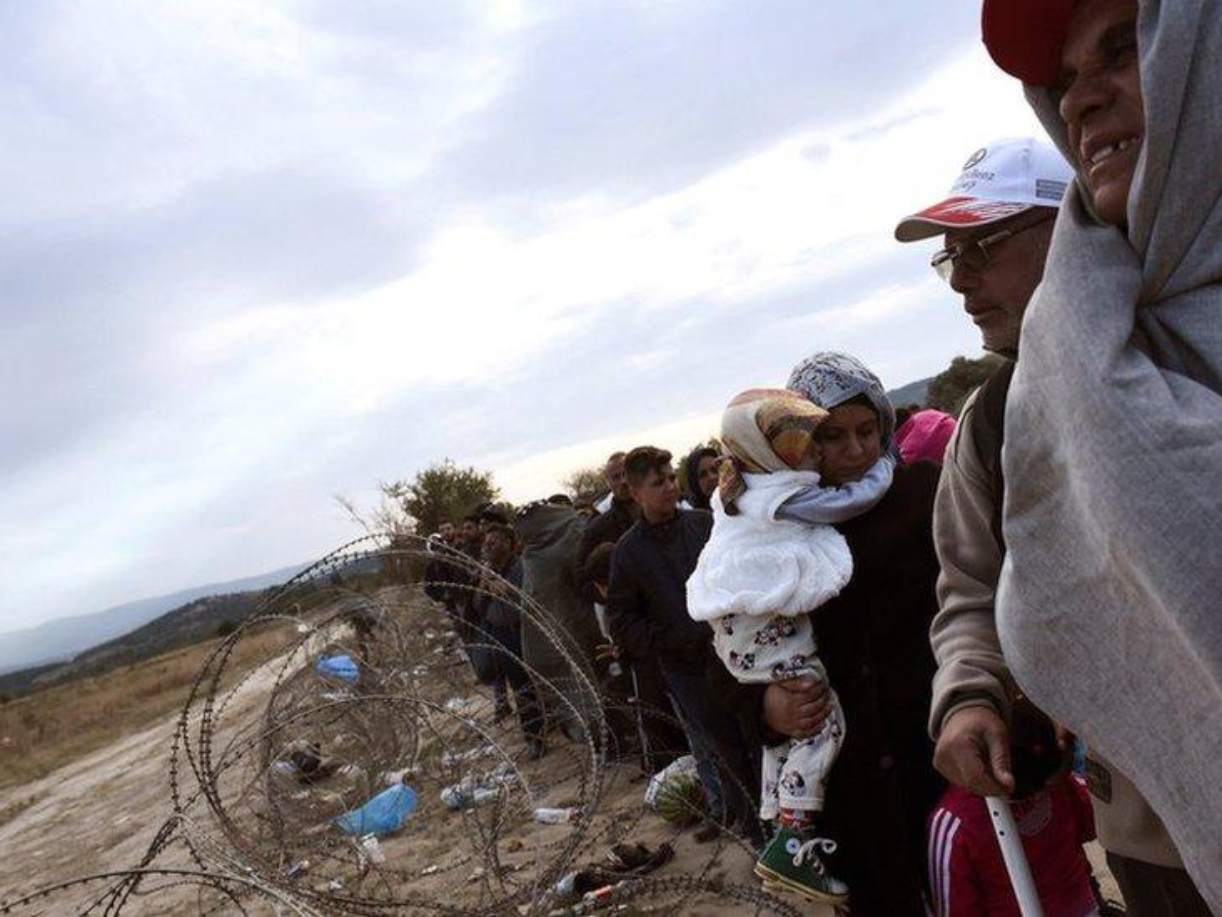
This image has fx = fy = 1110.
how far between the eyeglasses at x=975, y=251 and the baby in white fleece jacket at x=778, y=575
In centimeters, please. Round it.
It's about 51 centimeters.

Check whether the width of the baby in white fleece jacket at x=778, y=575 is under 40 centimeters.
yes

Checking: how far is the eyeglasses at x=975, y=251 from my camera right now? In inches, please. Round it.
The eyeglasses at x=975, y=251 sits about 54 inches away.

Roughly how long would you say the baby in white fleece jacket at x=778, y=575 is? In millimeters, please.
684 millimeters end to end.

